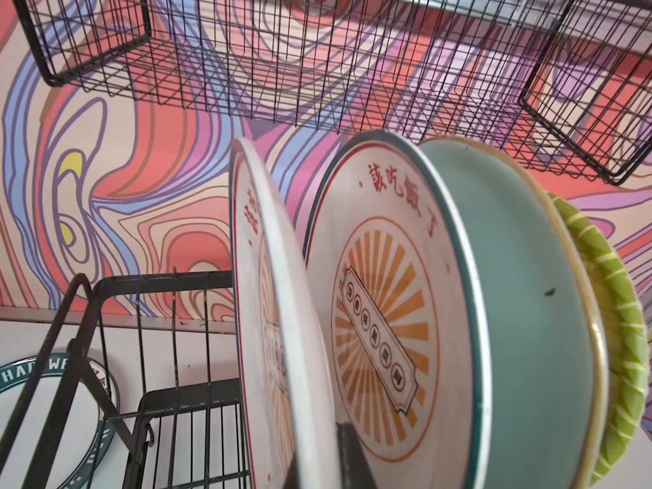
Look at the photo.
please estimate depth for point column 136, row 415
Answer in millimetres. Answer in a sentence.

The depth is 318 millimeters.

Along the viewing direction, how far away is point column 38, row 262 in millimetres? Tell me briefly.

Around 465 millimeters.

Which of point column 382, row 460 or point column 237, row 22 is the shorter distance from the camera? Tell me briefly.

Point column 382, row 460, it seems.

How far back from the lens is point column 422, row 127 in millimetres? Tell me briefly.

Around 394 millimeters.

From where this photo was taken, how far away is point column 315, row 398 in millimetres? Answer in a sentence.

The depth is 68 millimeters.

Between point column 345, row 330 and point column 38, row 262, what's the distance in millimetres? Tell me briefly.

Approximately 501 millimeters.

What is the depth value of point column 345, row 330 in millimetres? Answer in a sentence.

It's 218 millimeters away.

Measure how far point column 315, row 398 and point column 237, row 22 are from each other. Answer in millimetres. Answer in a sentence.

The distance is about 359 millimeters.

